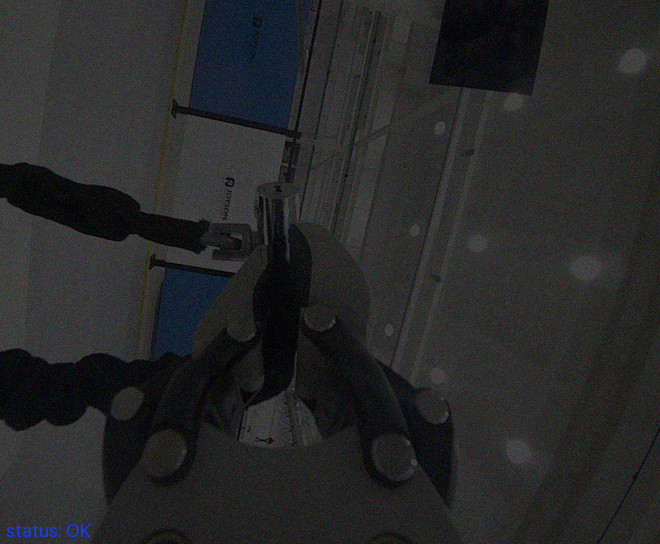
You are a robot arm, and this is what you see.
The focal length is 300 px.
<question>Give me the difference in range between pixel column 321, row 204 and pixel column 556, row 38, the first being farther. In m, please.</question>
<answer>approx. 2.21 m</answer>
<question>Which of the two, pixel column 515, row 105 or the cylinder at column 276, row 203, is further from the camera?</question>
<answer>pixel column 515, row 105</answer>
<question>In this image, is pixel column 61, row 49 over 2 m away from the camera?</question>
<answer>no</answer>
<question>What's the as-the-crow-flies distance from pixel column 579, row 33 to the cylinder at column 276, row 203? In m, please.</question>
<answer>approx. 4.96 m</answer>
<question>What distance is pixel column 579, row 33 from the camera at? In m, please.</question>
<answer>approx. 3.23 m</answer>
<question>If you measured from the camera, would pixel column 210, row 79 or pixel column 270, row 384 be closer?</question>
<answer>pixel column 270, row 384</answer>
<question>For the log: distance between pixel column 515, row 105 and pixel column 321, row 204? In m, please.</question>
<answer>approx. 3.14 m</answer>
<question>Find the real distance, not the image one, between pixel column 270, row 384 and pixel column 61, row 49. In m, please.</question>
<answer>approx. 1.63 m</answer>
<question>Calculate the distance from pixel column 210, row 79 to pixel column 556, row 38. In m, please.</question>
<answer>approx. 3.88 m</answer>
